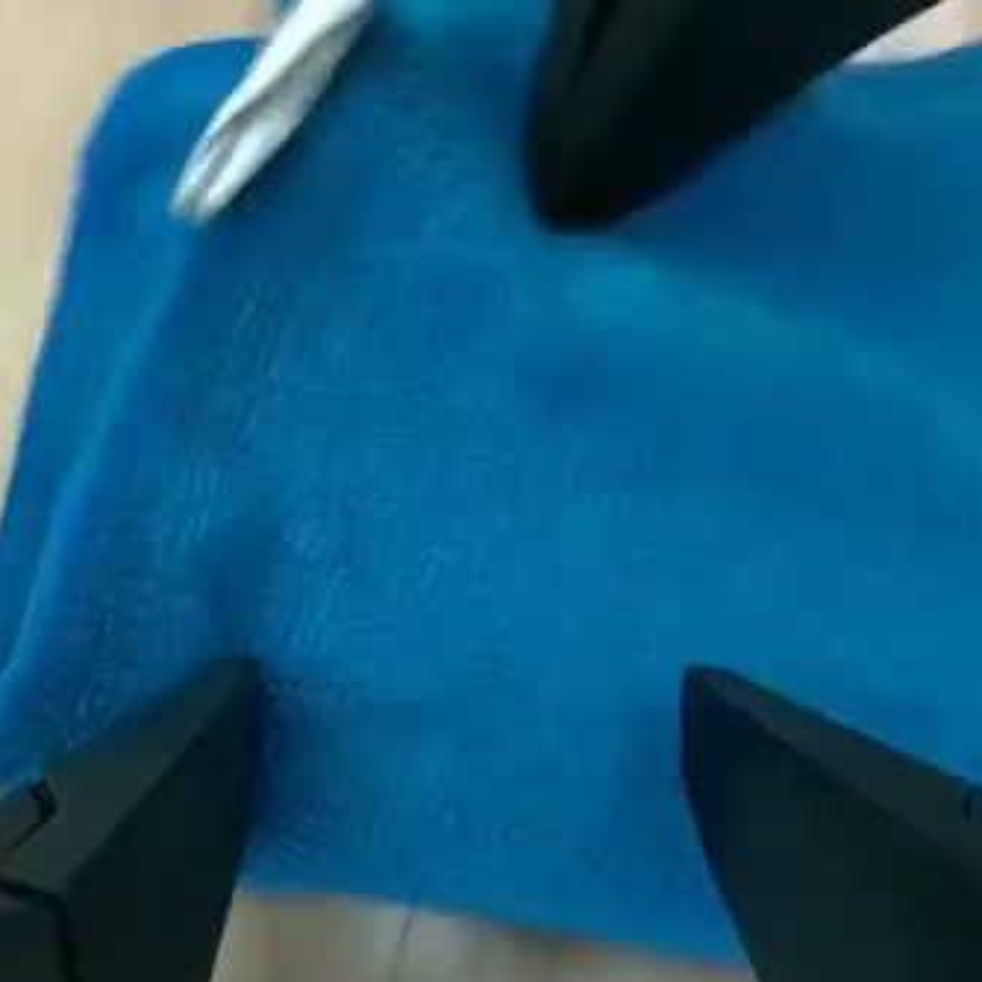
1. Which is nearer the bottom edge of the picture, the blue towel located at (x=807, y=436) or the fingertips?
the fingertips
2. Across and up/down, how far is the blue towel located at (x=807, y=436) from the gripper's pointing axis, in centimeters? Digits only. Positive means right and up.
[4.4, 2.6]
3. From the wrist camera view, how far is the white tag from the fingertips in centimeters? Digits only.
7.0
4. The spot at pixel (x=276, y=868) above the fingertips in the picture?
no
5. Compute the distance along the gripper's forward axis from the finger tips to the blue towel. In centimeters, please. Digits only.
2.1
